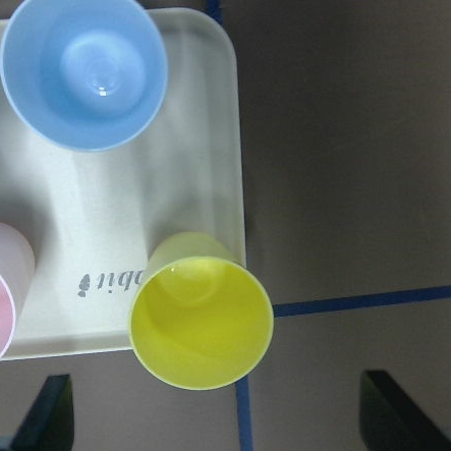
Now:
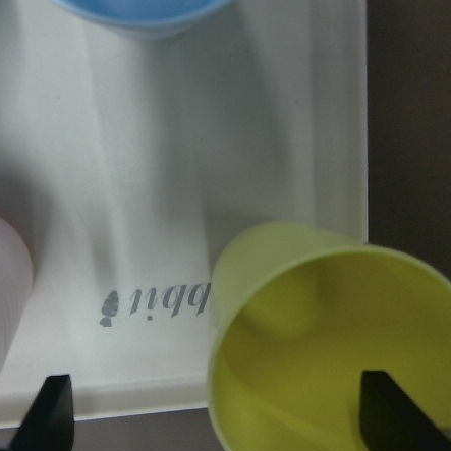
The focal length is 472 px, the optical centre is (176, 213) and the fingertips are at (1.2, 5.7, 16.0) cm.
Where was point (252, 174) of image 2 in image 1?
[174, 202]
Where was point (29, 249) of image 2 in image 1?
[32, 248]
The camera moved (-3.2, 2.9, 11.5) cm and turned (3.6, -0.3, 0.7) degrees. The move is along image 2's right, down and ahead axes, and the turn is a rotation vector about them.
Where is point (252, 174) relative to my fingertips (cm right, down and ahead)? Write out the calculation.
Same point in image 1: (174, 202)
Lens distortion: small
With the camera's turn undone = (174, 202) rotated by (-3.6, 0.3, -0.7) degrees = (177, 232)
Disparity in x = 177 - 252 = -75 px
Pixels from centre = 177 - 176 = 1 px
Depth = (focal length * move right - pixels from centre * move ahead) / disparity = (472 * (-3.2) - 1 * 11.5) / (-75) = (-1510.4 - 11.5) / (-75) = -1521.9 / (-75) = 20.3 cm
Right of the camera = (x - centre x) * depth / focal length = (252 - 176) * 20.3 / 472 = 3.3 cm
Down from the camera = (y - centre y) * depth / focal length = (174 - 213) * 20.3 / 472 = -1.7 cm
From the fingertips = (right, down, depth) - fingertips = (3.3, -1.7, 20.3) - (1.2, 5.7, 16.0) = (2.1, -7.4, 4.3) cm
Between the fingers? no
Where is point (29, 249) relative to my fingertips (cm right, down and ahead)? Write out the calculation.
Same point in image 1: (32, 248)
Lens distortion: small
With the camera's turn undone = (32, 248) rotated by (-3.6, 0.3, -0.7) degrees = (34, 280)
Disparity in y = 280 - 249 = 31 px
Pixels from centre = 280 - 213 = 67 px
Depth = (focal length * move down - pixels from centre * move ahead) / disparity = (472 * 2.9 - 67 * 11.5) / 31 = (1368.8 - 770.5) / 31 = 598.3 / 31 = 19.3 cm
Right of the camera = (x - centre x) * depth / focal length = (29 - 176) * 19.3 / 472 = -6.0 cm
Down from the camera = (y - centre y) * depth / focal length = (249 - 213) * 19.3 / 472 = 1.5 cm
From the fingertips = (right, down, depth) - fingertips = (-6.0, 1.5, 19.3) - (1.2, 5.7, 16.0) = (-7.2, -4.2, 3.3) cm
Between the fingers? no
